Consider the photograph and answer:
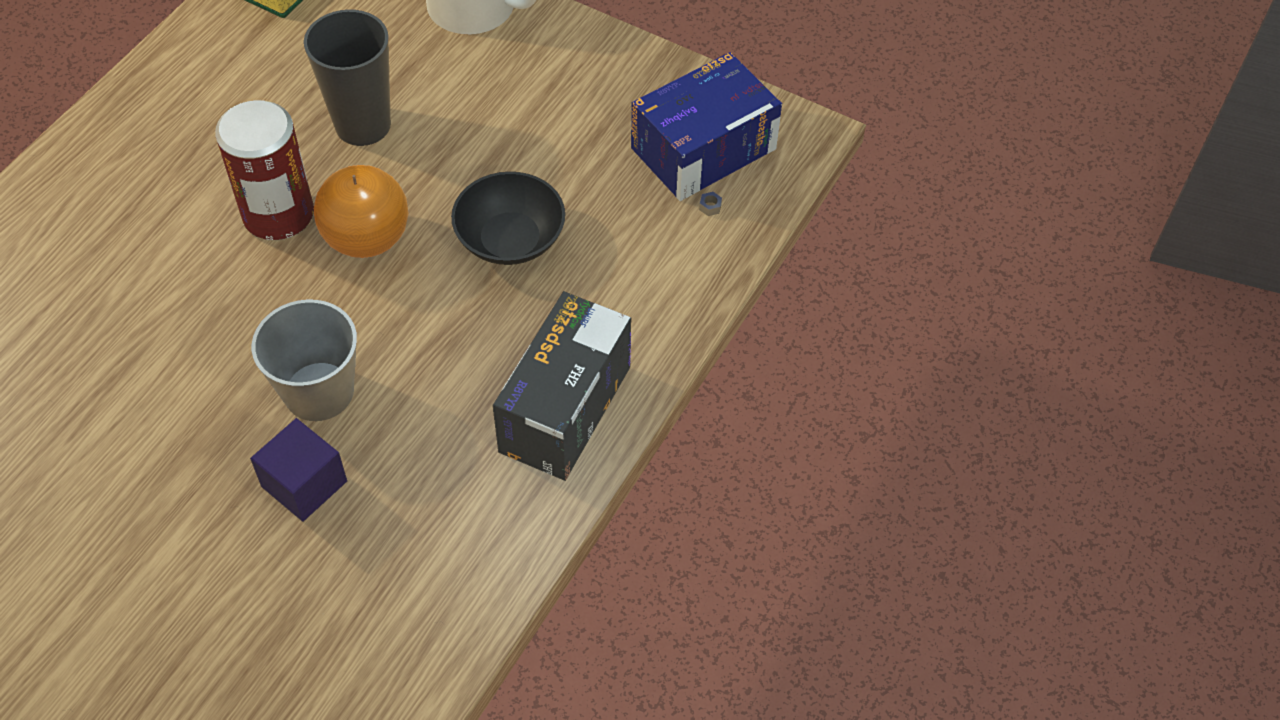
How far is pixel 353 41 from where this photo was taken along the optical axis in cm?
143.2

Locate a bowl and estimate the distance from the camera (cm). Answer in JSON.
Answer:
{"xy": [508, 217], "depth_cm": 141.6}

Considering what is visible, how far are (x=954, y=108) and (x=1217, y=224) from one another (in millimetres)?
526

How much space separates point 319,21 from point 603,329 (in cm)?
41.1

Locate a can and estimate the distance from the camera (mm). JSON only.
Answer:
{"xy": [265, 169], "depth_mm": 1317}

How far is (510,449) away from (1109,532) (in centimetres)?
131.8

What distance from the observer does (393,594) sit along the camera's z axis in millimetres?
1209

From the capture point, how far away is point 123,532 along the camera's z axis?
123.5 centimetres

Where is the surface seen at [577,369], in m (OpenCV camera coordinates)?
(-0.050, 0.008, 1.238)

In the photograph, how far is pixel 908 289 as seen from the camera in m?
2.534

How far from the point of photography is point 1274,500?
232.5 cm

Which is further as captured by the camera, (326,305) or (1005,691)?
(1005,691)

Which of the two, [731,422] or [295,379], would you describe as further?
[731,422]

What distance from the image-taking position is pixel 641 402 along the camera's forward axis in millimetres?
1311

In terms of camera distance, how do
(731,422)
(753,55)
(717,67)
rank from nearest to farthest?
1. (717,67)
2. (731,422)
3. (753,55)

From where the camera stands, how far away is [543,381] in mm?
1231

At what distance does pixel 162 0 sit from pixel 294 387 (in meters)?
1.896

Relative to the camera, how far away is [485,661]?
117.9cm

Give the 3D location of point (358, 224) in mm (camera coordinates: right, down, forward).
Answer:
(-245, -118, 1335)
